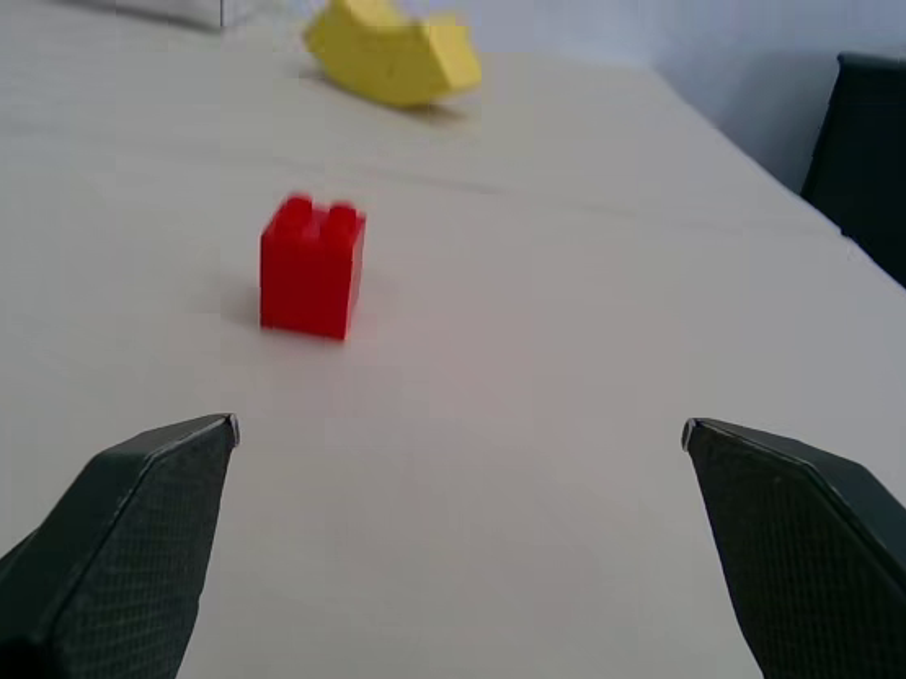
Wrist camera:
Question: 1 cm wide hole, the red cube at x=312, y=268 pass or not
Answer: No

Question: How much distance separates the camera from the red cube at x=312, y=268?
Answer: 220 mm

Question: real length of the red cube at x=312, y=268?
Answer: 48 mm

